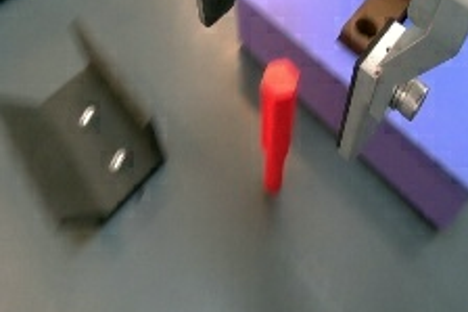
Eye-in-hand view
Operator: Moving straight at a fixed speed, which of the purple platform or the red peg would take the camera fewer seconds to touch?
Robot: The red peg.
Operator: If the rule is 'grab the purple platform unless it is closer to the camera than the red peg', should the purple platform be grabbed?
Robot: Yes.
